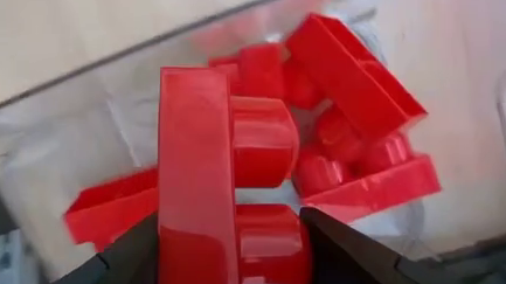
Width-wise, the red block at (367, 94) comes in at 0.026 m.
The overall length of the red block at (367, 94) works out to 0.066 m.
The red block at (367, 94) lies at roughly 0.166 m from the camera.
